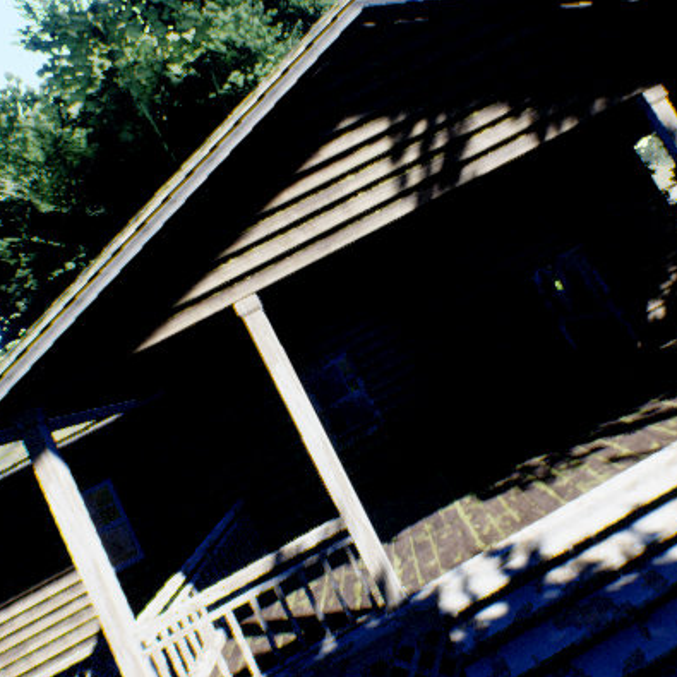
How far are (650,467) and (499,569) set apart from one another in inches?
71.5

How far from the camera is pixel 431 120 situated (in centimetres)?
571

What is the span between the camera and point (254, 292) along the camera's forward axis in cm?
580

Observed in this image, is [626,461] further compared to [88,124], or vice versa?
[88,124]

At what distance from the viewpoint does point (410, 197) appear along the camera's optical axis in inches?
225

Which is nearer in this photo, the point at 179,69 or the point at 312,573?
the point at 312,573

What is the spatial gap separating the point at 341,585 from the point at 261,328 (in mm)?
3591

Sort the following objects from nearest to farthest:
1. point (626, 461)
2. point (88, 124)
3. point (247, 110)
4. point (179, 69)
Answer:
point (247, 110)
point (626, 461)
point (179, 69)
point (88, 124)

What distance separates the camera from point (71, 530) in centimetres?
588

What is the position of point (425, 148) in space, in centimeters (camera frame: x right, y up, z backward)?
(95, 209, -571)

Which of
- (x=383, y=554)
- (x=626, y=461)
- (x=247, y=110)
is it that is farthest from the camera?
(x=626, y=461)

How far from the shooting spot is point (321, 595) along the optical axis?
7.34 metres

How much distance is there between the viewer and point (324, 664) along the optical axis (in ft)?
18.4

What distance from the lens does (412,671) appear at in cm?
576

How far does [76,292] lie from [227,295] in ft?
4.56

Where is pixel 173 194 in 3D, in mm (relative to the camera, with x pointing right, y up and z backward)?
(-1601, 1431, -5323)

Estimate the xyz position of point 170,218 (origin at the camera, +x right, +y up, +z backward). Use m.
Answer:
(-1.63, 1.20, -5.36)

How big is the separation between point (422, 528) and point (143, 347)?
4322mm

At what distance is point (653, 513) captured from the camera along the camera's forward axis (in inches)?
209

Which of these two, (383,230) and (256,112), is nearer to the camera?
(256,112)

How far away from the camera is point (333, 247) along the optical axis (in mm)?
5756

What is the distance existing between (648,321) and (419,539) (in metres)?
6.57

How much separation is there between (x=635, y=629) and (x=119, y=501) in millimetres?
9017
